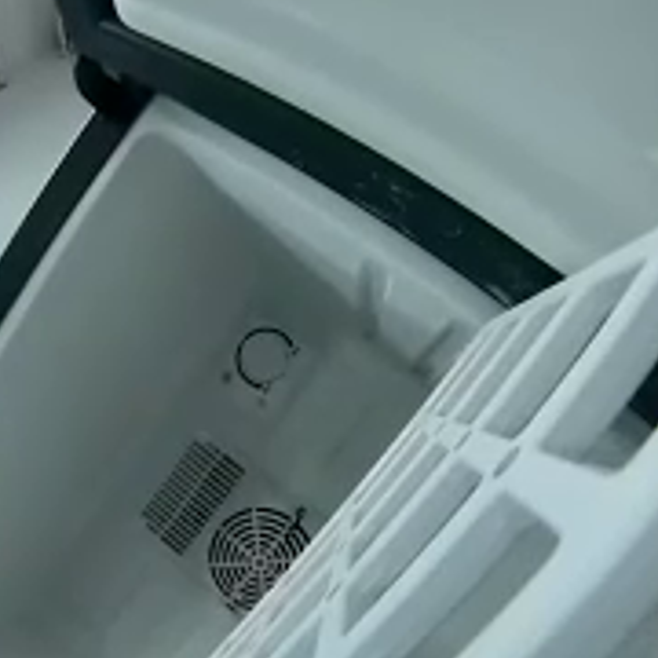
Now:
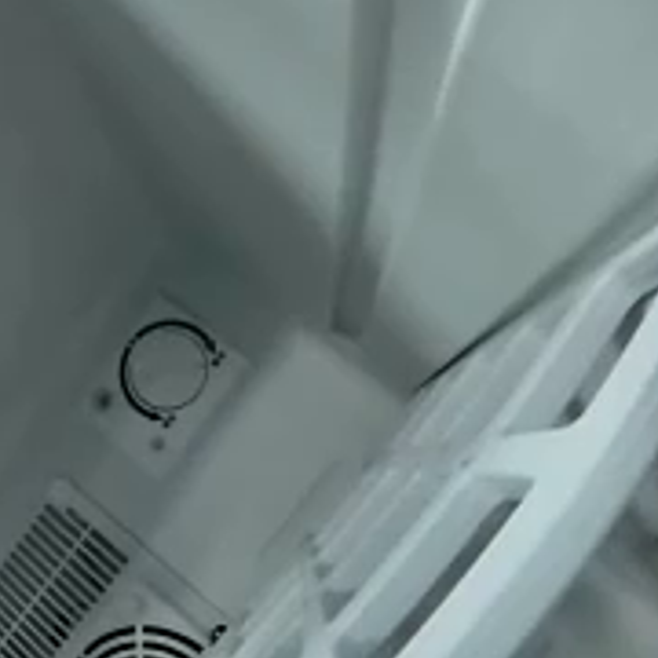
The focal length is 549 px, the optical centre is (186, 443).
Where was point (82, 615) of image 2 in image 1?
[218, 505]
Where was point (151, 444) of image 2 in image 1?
[257, 402]
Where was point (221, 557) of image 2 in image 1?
[302, 468]
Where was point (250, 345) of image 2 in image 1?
[315, 343]
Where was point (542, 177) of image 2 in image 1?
[420, 322]
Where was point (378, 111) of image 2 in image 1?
[369, 291]
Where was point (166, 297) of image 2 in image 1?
[260, 315]
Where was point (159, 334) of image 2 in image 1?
[258, 337]
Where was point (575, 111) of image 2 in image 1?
[422, 313]
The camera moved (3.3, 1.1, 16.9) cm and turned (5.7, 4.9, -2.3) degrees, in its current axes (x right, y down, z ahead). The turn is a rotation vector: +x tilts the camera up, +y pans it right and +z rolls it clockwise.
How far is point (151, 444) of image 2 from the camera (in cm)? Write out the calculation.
In image 1: (257, 402)
Lens distortion: small
With the camera's turn undone = (257, 402) rotated by (-5.7, -4.9, 2.3) degrees = (210, 459)
Shift in x = 210 - 151 = 59 px
Pixels from centre = 210 - 186 = 24 px
Depth = (focal length * move right - pixels from centre * move ahead) / shift = (549 * 3.3 - 24 * 16.9) / 59 = (1811.7 - 405.6) / 59 = 1406.1 / 59 = 23.8 cm
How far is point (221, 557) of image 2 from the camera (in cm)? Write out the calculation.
In image 1: (302, 468)
Lens distortion: small
With the camera's turn undone = (302, 468) rotated by (-5.7, -4.9, 2.3) degrees = (252, 526)
Shift in x = 252 - 221 = 31 px
Pixels from centre = 252 - 186 = 66 px
Depth = (focal length * move right - pixels from centre * move ahead) / shift = (549 * 3.3 - 66 * 16.9) / 31 = (1811.7 - 1115.4) / 31 = 696.3 / 31 = 22.5 cm
